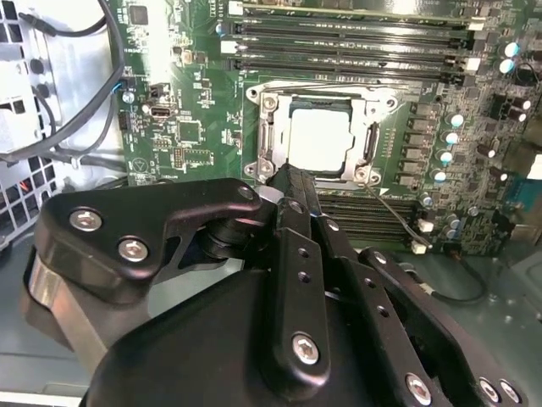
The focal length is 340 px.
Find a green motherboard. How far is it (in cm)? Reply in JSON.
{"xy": [405, 97], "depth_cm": 23.0}
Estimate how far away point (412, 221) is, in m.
0.26
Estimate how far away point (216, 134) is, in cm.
24.8
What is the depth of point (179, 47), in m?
0.22
